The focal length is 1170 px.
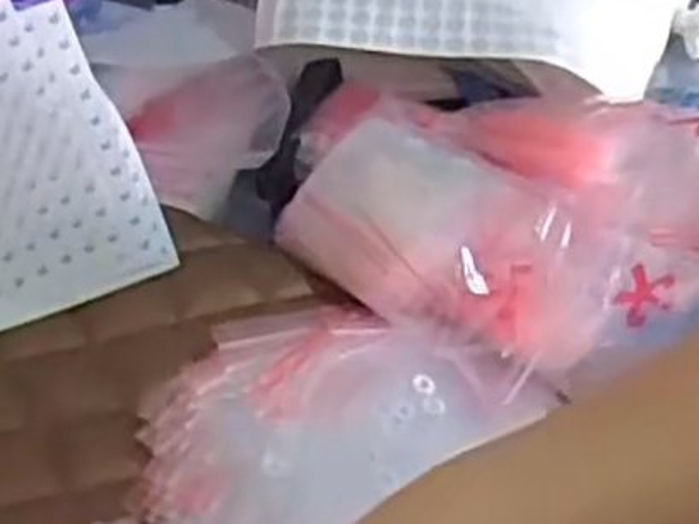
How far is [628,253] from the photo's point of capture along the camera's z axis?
499 millimetres

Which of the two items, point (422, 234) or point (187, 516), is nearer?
point (187, 516)

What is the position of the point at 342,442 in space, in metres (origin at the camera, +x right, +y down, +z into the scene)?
(-0.003, 0.072, 0.464)

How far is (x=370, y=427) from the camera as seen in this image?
0.47 metres

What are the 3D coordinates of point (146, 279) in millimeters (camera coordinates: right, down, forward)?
(-94, 8, 533)

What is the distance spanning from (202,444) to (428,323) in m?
0.12

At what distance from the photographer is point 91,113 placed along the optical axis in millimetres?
521

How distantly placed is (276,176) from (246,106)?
0.128ft

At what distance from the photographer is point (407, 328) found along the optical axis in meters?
0.52

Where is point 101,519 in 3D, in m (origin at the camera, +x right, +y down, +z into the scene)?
(-0.095, 0.099, 0.442)

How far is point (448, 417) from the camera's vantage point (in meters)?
0.48

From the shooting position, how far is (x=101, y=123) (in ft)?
1.72

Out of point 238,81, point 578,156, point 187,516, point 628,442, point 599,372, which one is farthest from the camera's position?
point 238,81

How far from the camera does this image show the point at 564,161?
0.55 metres

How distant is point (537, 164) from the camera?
0.56 m

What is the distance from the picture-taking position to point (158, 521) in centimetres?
43.5

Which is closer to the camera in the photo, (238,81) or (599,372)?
(599,372)

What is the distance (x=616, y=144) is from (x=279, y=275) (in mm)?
167

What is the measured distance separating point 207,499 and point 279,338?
0.287 feet

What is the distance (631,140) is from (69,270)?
264 mm

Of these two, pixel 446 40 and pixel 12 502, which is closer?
pixel 12 502

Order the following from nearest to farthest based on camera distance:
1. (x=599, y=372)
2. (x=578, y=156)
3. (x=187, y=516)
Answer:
1. (x=187, y=516)
2. (x=599, y=372)
3. (x=578, y=156)

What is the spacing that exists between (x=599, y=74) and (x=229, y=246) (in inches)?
12.74
